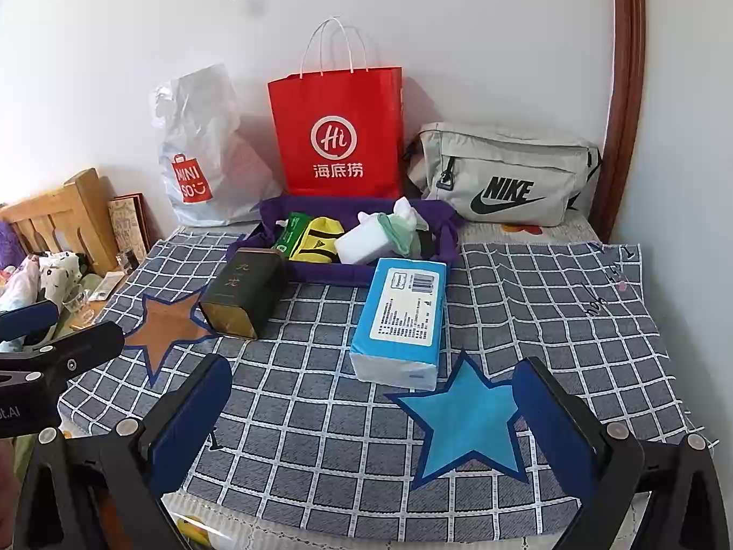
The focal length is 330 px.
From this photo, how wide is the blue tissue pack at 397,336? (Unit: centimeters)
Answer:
8.9 centimeters
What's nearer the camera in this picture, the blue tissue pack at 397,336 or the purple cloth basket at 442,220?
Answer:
the blue tissue pack
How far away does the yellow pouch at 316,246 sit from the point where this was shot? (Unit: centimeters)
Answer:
52.3 centimeters
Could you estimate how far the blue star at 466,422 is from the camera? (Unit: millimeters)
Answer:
302 millimeters
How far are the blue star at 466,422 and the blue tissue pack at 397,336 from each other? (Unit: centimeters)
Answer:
11.6 centimeters
